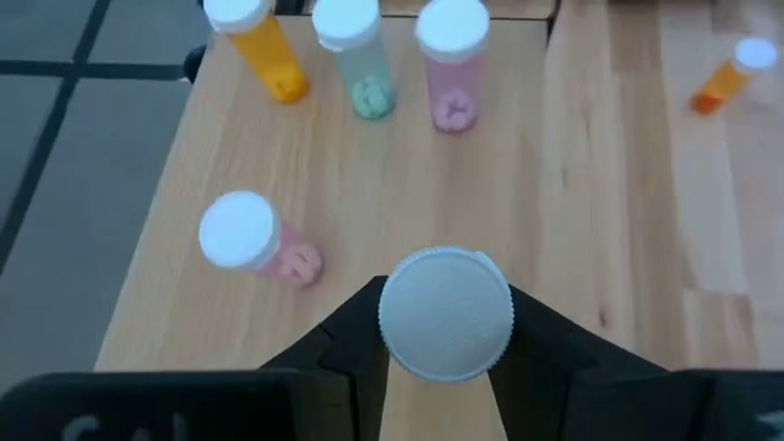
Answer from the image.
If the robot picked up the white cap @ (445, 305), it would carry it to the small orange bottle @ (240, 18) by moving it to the left in the frame.
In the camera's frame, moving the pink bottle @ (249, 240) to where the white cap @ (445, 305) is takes 58 mm to the right, 11 mm down and 49 mm back.
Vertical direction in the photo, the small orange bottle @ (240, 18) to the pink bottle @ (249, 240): down.
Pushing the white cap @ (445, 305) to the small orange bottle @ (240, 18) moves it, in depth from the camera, farther
